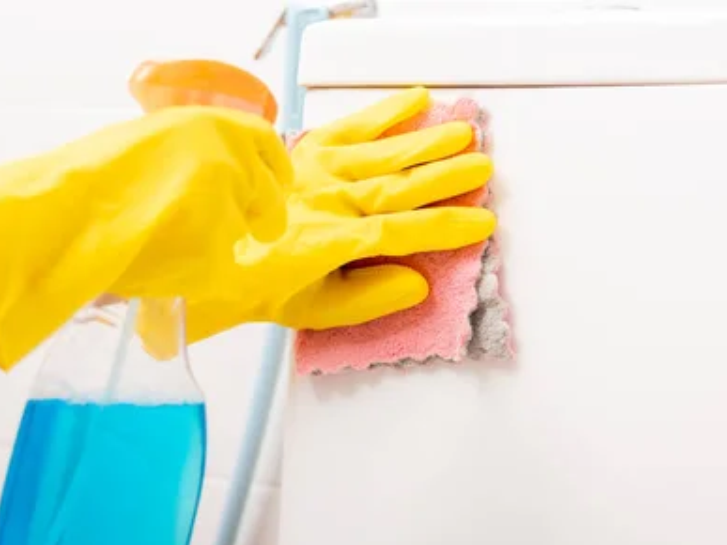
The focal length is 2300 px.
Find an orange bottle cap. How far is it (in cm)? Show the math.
Location: (201, 87)
Endpoints: (130, 79), (273, 96)
Apparent span = sqrt((273 - 130)^2 + (96 - 79)^2) = 144 px
Actual span: about 6.9 cm
Distance = focal length * actual span / apparent span = 2300 * 6.9 / 144 = 110.2 cm
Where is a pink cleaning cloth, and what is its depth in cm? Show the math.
Location: (449, 297)
Endpoints: (391, 363), (485, 113)
Apparent span = sqrt((485 - 391)^2 + (363 - 113)^2) = 267 px
Actual span: about 13.8 cm
Distance = focal length * actual span / apparent span = 2300 * 13.8 / 267 = 118.9 cm
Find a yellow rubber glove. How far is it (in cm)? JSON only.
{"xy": [115, 217], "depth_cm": 102.4}
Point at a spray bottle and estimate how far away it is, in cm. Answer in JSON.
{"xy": [113, 438], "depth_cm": 109.5}
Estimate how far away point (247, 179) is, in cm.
107.1
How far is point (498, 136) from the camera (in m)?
1.176
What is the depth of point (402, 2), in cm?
137.8
